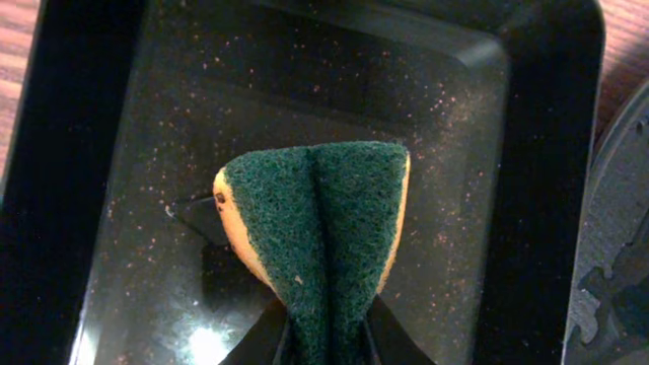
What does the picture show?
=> A dark gripper holds a folded green and yellow sponge over a black tray with small droplets or specks on it.
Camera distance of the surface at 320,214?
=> 9 cm.
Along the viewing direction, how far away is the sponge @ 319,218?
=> 9 cm.
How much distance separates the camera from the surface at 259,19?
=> 14 cm.
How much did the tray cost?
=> Can't tell from the photo.
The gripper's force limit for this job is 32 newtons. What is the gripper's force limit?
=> The gripper's force limit is 32 newtons.
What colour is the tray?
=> Black.
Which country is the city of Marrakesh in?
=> Morocco.
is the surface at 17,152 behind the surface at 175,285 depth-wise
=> No.
